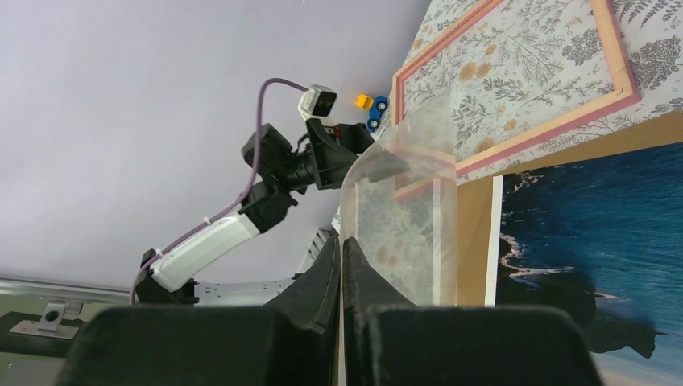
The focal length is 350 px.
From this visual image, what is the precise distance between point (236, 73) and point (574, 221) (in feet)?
2.360

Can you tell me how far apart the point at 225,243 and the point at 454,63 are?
0.562 meters

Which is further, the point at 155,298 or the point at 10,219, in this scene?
the point at 10,219

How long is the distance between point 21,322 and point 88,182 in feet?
1.224

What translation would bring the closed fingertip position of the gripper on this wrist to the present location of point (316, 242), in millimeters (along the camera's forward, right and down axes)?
(875, -81, 115)

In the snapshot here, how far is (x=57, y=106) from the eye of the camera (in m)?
0.702

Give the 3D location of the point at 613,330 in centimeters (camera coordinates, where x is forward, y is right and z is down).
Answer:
(36.5, 28.5, 14.2)

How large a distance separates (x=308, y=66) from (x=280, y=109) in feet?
0.412

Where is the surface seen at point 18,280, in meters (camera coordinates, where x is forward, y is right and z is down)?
(0.800, -0.756, 0.193)

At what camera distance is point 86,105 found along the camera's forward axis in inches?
28.23

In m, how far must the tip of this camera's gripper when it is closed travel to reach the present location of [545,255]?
0.399

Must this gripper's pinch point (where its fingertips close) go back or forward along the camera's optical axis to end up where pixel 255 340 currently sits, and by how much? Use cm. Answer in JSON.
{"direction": "back", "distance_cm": 11.8}

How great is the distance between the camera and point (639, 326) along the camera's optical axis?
34.8cm

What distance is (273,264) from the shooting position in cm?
102.8

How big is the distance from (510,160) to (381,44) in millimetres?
514

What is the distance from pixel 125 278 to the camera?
882 millimetres

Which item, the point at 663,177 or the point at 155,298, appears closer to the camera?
the point at 663,177

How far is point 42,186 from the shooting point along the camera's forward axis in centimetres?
74.5

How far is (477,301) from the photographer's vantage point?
1.684ft

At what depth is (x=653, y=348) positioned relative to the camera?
0.334m

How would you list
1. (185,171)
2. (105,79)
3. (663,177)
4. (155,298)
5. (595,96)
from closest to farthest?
(663,177), (595,96), (155,298), (105,79), (185,171)

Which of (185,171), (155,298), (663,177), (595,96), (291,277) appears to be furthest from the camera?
(291,277)

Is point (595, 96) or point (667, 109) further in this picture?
point (595, 96)

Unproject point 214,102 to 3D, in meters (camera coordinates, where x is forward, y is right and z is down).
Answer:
(0.801, -0.300, -0.218)

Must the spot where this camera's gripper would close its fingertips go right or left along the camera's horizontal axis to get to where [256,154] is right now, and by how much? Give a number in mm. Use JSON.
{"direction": "left", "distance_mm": 131}

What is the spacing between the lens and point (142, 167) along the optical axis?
79.9 centimetres

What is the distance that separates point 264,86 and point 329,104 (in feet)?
1.077
